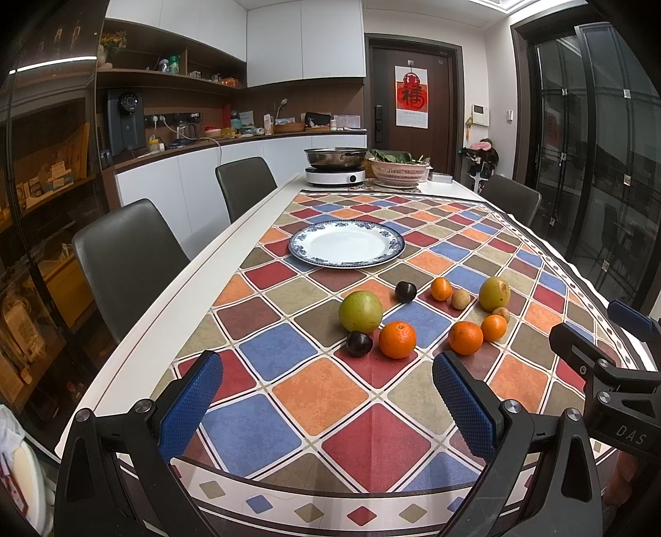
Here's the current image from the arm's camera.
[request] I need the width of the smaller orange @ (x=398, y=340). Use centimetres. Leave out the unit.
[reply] 3.8
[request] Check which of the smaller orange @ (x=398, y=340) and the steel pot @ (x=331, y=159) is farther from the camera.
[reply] steel pot
